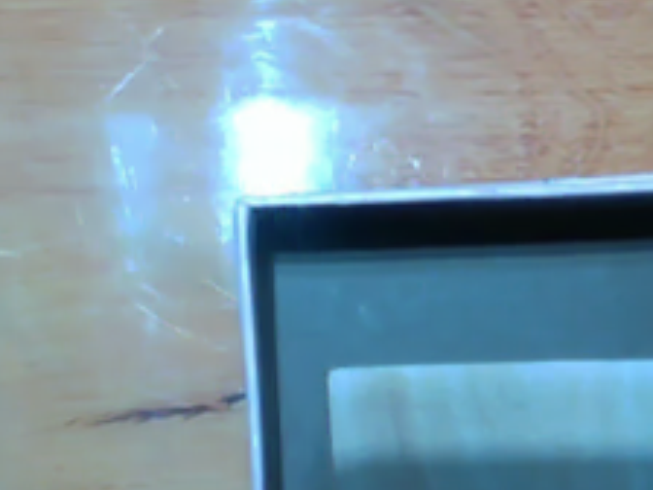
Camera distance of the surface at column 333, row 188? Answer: About 34.6 cm.
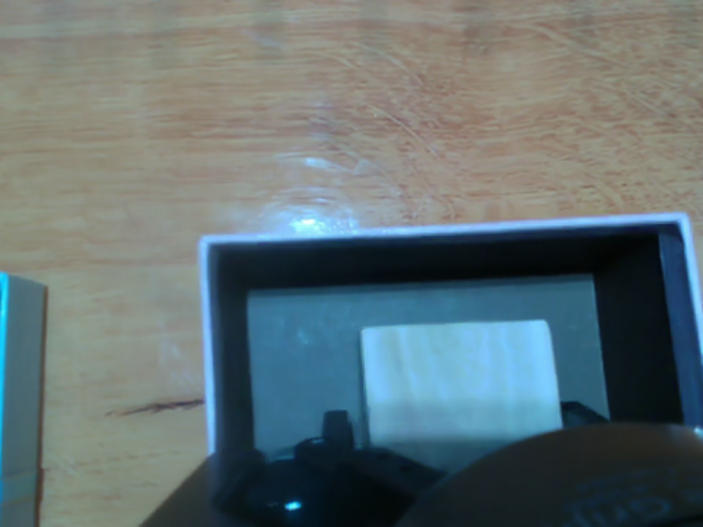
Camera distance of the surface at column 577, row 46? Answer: About 28.9 cm.
